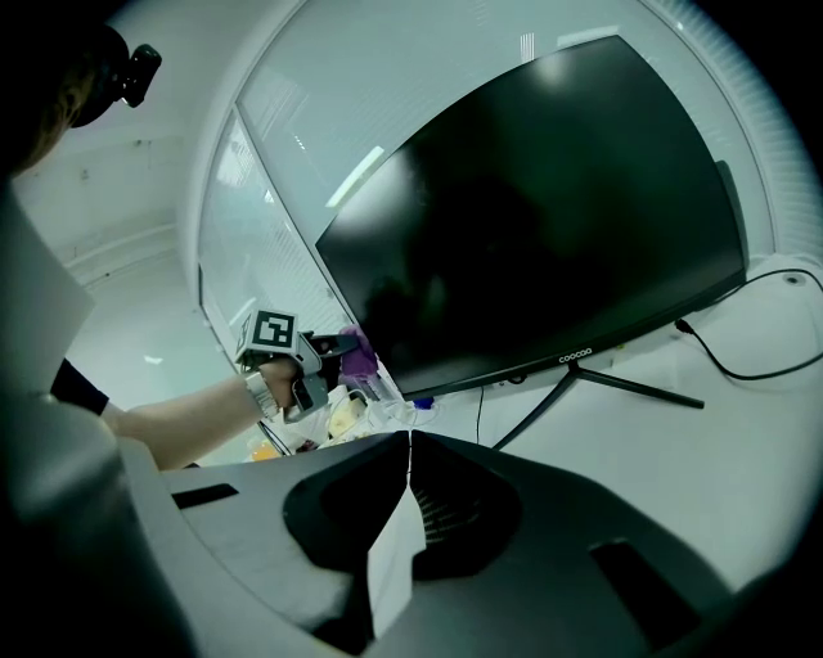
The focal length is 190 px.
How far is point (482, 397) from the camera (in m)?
0.40
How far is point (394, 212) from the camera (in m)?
0.24
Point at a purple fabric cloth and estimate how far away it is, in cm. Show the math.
Pixel: (358, 361)
Opposite edges: (359, 328), (359, 375)
Size in pixels = 375 - 328 = 47 px
Actual size ≈ 9.0 cm
Distance = focal length · actual size / size in pixels = 190 · 9.0 / 47 = 36.4 cm
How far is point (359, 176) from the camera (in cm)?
38.7
